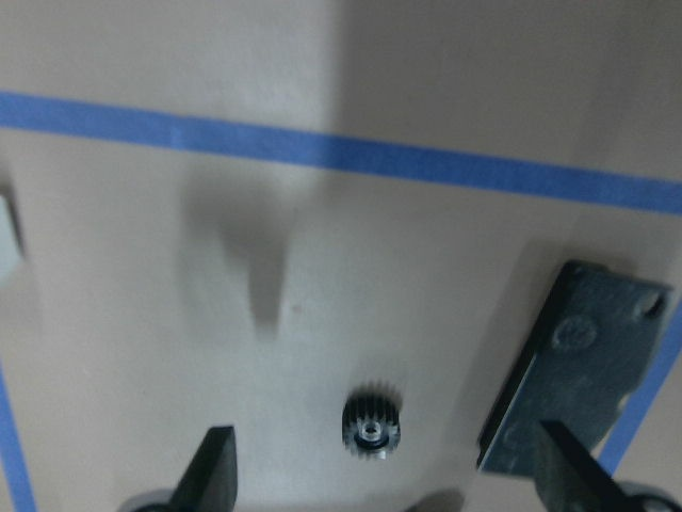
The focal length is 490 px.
the small black toothed bearing gear, width
A: 0.021 meters
B: 0.033 meters
=> A
distance camera the small black toothed bearing gear
A: 0.184 meters
B: 0.043 meters
C: 0.381 meters
D: 0.089 meters
=> A
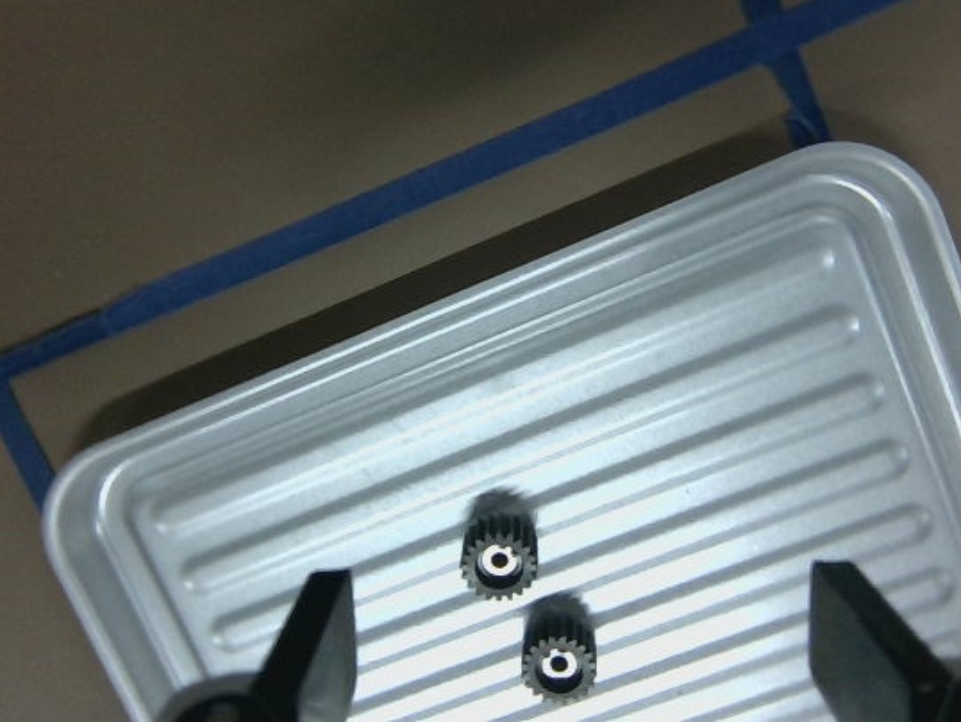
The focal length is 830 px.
distance camera the small black toothed bearing gear @ 499,551
A: 1.084 meters
B: 2.325 meters
C: 0.236 meters
D: 0.506 meters
=> C
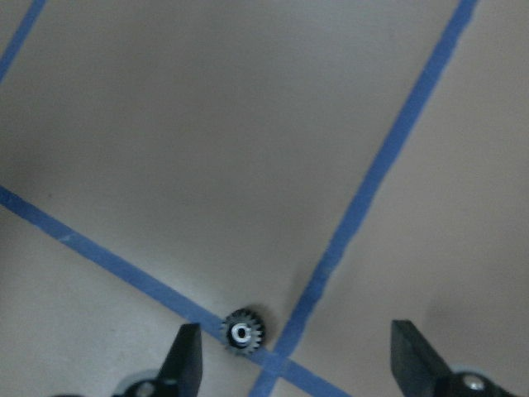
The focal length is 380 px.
distance camera the small black toothed bearing gear
A: 0.103 meters
B: 0.193 meters
=> B
